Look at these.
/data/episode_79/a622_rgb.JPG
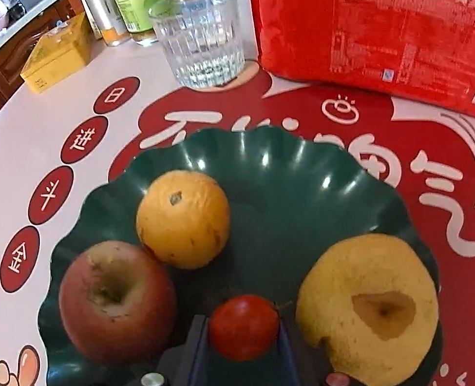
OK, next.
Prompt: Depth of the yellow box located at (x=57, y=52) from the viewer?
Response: ~34.2 centimetres.

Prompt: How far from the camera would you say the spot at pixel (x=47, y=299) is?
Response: ~15.7 centimetres.

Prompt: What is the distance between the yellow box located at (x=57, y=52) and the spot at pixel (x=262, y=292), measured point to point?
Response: ~42.4 centimetres.

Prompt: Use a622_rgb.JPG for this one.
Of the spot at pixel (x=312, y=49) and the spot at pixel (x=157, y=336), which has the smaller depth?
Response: The spot at pixel (x=157, y=336).

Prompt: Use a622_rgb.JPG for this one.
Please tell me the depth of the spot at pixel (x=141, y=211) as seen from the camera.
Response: ~14.9 centimetres.

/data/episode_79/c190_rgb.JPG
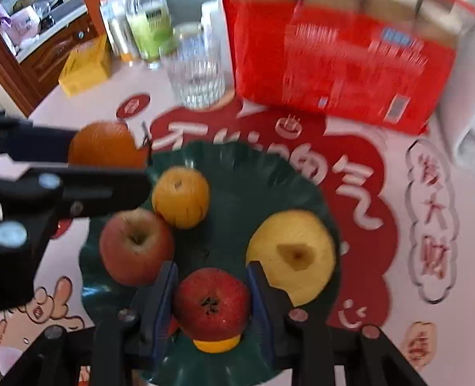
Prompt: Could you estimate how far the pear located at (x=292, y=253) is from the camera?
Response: ~16.4 centimetres.

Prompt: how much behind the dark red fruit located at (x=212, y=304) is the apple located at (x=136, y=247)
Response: ~7.9 centimetres.

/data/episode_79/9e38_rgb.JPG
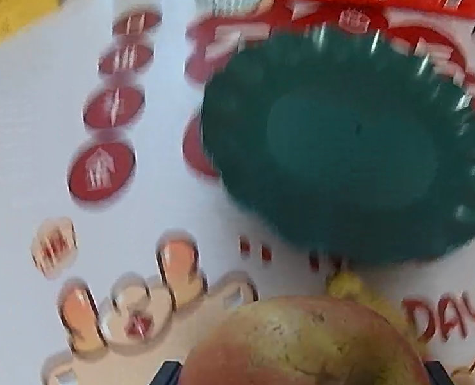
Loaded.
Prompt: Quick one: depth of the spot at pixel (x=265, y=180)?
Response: ~26.8 centimetres.

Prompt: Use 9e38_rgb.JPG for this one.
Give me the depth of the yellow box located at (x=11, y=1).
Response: ~38.2 centimetres.

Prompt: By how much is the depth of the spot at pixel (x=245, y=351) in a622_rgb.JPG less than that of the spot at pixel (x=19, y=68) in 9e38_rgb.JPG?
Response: 27.0 centimetres.

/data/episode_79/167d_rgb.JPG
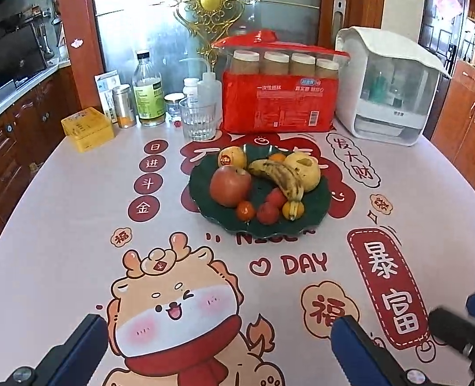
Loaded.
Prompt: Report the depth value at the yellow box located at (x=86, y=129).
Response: ~58.0 centimetres.

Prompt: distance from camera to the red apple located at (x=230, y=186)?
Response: ~40.6 centimetres.

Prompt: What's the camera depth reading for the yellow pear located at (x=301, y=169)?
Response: ~44.0 centimetres.

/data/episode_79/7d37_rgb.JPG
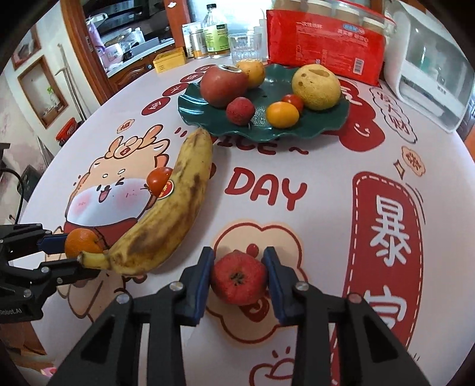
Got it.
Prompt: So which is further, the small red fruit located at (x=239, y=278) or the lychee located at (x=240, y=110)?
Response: The lychee.

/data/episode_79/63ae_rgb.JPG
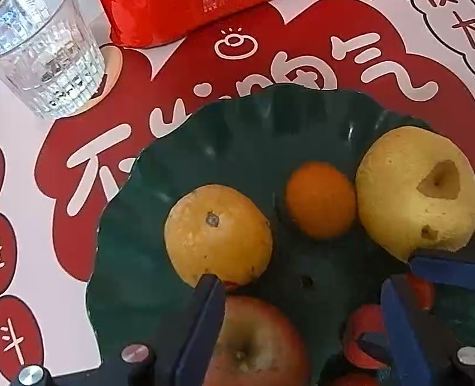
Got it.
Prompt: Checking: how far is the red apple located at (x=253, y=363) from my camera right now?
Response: ~14.0 centimetres.

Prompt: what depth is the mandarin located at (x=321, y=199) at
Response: ~17.5 centimetres.

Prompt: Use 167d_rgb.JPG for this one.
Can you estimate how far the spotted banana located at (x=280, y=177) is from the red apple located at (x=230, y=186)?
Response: ~7.6 centimetres.

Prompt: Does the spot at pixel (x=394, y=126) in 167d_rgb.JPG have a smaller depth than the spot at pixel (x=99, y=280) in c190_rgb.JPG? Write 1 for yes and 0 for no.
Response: 0

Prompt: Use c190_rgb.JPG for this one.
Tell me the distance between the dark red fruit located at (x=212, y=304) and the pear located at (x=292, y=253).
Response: ~8.5 centimetres.

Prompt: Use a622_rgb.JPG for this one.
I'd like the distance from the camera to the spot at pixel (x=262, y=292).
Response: ~16.0 centimetres.

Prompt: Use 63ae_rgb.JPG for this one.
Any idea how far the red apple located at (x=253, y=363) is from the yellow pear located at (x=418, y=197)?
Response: ~10.5 centimetres.

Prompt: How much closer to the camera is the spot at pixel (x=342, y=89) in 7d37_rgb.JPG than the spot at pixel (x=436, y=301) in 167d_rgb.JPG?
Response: 5.8 centimetres.

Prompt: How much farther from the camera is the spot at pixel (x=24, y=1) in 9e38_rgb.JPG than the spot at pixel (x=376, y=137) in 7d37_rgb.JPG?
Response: 21.0 centimetres.

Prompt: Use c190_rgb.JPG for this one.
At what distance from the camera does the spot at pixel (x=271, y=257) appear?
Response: ~16.3 centimetres.

